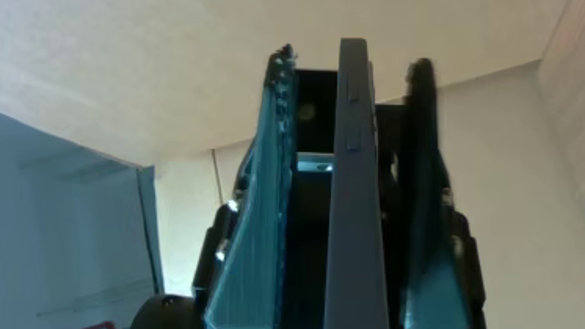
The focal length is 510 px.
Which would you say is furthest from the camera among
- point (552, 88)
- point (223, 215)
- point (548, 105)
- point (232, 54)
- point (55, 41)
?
point (548, 105)

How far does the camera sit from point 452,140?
91.2cm

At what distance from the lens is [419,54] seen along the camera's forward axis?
2.440ft

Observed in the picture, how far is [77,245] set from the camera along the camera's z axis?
9.415ft

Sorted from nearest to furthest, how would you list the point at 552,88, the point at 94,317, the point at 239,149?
the point at 552,88 < the point at 239,149 < the point at 94,317

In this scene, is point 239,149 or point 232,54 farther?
point 239,149

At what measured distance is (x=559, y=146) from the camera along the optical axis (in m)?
0.857

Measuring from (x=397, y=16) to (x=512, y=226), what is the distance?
455 millimetres

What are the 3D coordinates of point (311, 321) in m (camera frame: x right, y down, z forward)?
(0.006, 0.048, 0.154)

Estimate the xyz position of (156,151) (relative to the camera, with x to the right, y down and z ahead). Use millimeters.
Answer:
(-224, -22, 902)

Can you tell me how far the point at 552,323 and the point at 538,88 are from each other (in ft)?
1.376

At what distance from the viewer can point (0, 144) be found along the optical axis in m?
2.713

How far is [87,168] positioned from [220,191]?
2.281m

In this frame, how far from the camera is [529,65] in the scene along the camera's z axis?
0.873m

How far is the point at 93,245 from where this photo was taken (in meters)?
2.938

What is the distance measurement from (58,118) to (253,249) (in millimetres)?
658

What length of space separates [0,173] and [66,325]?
811mm

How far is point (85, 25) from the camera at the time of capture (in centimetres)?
54.2

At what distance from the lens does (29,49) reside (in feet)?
1.844

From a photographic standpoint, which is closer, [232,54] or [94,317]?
[232,54]

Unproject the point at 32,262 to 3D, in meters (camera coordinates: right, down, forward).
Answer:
(-1.246, 0.480, 2.669)

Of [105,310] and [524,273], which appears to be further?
[105,310]

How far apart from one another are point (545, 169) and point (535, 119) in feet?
0.312
